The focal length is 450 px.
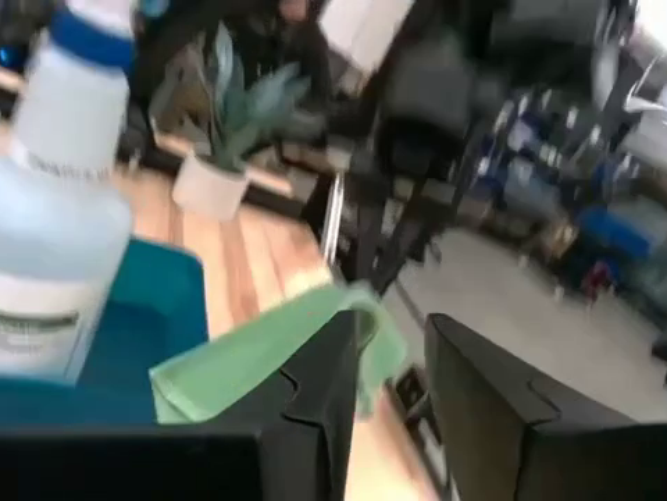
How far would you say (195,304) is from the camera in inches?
15.86

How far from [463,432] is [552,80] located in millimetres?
255

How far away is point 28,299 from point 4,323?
0.062 feet

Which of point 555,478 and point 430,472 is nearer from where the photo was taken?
point 555,478

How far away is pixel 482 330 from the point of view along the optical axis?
9.637 ft

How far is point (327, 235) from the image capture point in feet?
2.560

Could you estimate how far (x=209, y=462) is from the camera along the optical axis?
35 millimetres

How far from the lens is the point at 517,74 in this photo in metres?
0.272

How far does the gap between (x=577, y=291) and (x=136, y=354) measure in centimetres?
509.8

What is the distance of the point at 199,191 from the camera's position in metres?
0.648

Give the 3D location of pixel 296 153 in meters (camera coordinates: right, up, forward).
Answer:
(-0.024, 0.064, 0.303)

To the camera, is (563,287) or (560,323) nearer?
(560,323)

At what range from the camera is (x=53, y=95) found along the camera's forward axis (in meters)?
0.206

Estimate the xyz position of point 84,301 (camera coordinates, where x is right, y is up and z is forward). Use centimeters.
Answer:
(-13.8, -2.8, 25.4)

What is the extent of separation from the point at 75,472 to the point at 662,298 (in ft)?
17.745

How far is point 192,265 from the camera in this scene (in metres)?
0.439

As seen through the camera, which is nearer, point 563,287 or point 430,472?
point 430,472
